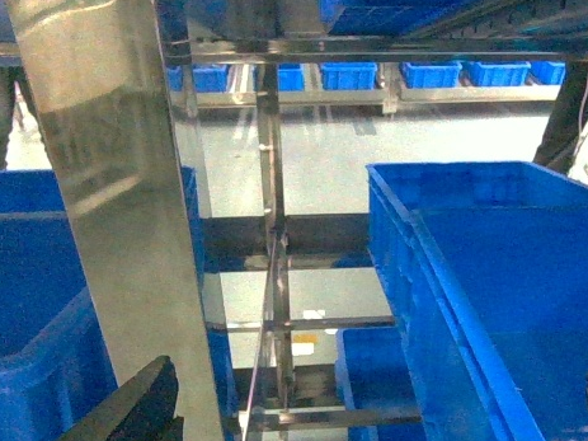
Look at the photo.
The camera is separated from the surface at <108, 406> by 83 millimetres.
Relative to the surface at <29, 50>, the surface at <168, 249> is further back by 28 millimetres.
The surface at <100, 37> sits 140 millimetres from the camera.
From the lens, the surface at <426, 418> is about 457 millimetres away.
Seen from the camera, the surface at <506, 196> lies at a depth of 988 millimetres.
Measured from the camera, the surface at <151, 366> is 93 millimetres away.
